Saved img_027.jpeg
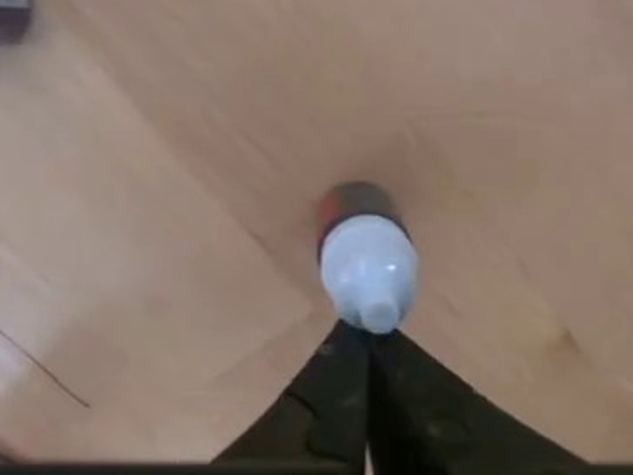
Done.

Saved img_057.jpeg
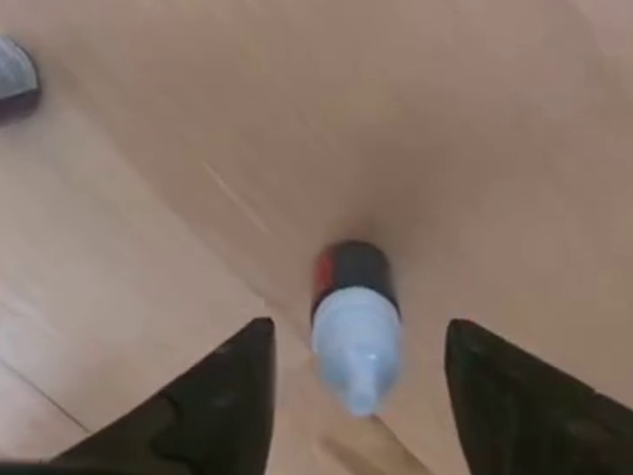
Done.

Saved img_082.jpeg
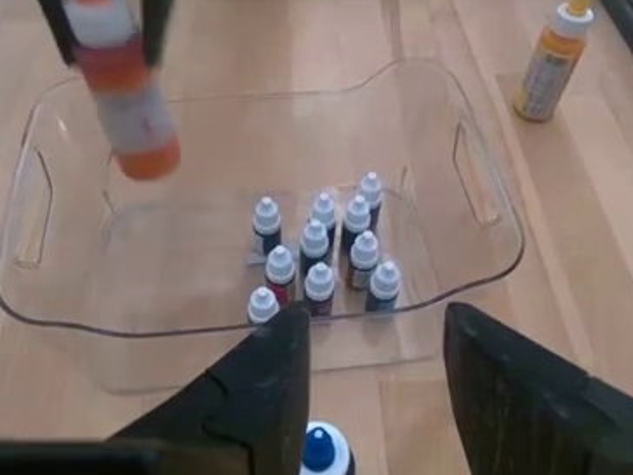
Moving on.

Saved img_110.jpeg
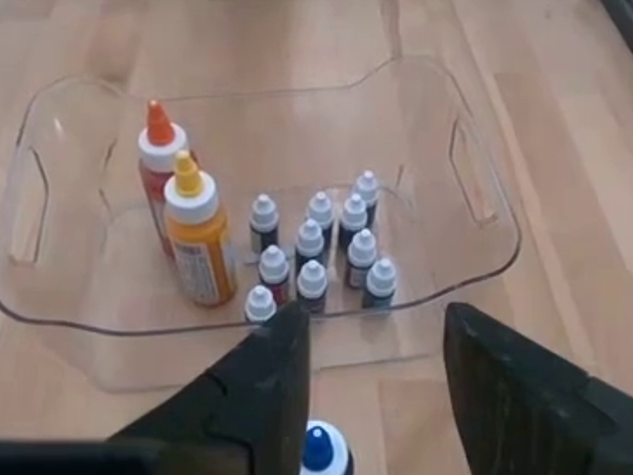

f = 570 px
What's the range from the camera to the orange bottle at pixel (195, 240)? 31.3 cm
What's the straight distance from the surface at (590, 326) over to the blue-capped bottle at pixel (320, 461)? 23.5 cm
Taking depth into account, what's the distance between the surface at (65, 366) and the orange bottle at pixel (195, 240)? 11.8 cm
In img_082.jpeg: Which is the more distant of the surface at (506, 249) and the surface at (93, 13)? The surface at (506, 249)
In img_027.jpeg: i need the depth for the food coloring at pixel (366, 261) 9.9 cm
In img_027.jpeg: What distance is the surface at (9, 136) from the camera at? 13.0 cm
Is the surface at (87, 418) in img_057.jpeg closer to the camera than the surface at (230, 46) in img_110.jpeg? Yes
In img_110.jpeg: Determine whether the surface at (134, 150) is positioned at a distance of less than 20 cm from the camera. No
